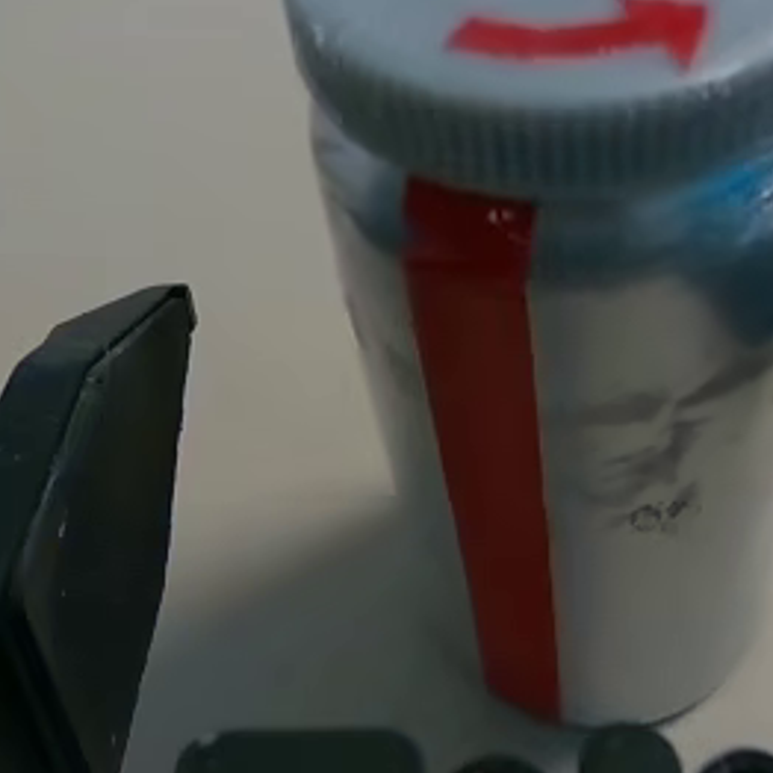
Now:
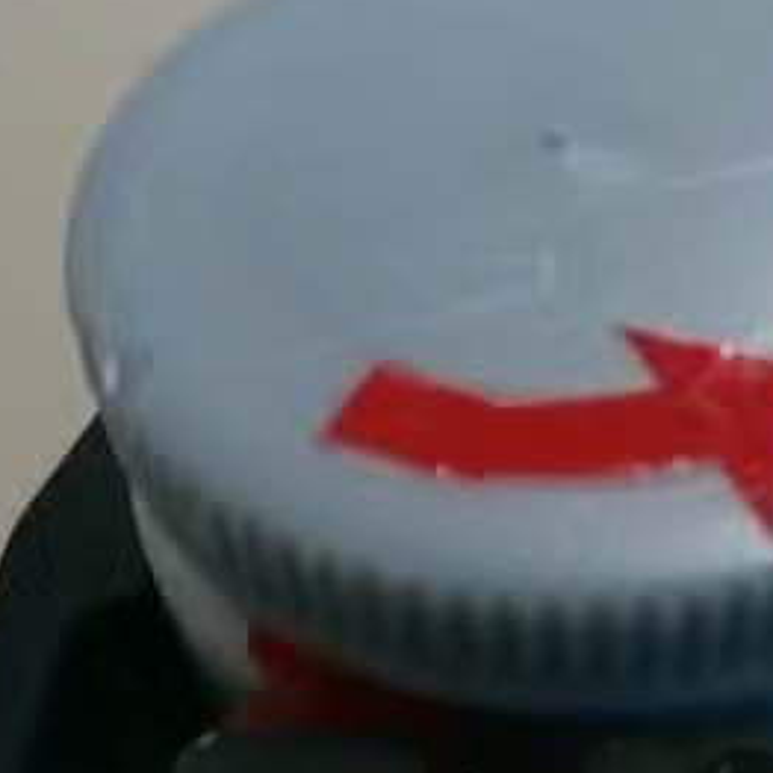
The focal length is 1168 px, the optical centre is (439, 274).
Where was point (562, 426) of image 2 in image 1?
moved
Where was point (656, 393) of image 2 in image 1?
moved
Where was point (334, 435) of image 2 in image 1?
moved
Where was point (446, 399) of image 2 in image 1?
moved
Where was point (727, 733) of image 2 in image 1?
on the gripper
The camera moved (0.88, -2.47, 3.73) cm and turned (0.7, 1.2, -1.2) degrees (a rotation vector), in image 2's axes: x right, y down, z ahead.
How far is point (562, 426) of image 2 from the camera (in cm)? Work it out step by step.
In image 1: it moved, so can't triangulate
Depth by eye: about 6.2 cm
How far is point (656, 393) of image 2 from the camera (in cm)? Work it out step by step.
In image 1: it moved, so can't triangulate
Depth by eye: about 6.3 cm
